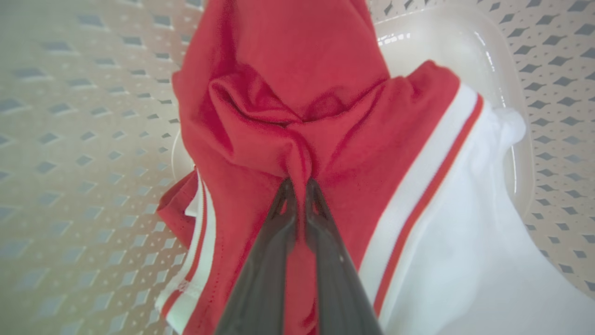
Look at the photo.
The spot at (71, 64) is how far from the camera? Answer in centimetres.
Approximately 8.3 centimetres
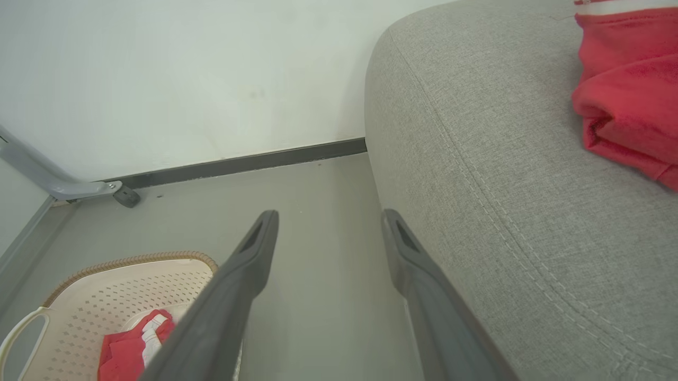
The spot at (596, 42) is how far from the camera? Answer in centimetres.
Approximately 15.0 centimetres
